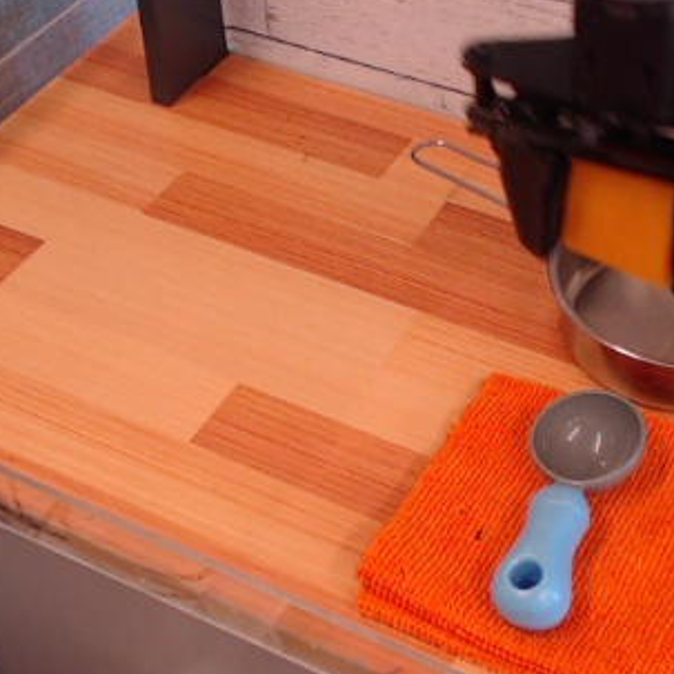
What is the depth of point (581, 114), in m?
0.398
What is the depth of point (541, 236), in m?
0.421
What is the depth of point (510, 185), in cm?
40.8
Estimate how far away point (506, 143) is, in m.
0.395
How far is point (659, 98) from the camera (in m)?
0.362
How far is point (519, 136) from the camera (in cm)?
39.2
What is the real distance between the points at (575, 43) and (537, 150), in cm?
3.9
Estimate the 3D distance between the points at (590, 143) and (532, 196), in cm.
2.5
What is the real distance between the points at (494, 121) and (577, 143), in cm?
2.6
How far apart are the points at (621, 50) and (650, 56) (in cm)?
0.8
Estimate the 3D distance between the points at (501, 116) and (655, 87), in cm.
5.2
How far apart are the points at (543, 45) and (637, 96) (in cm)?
4.0
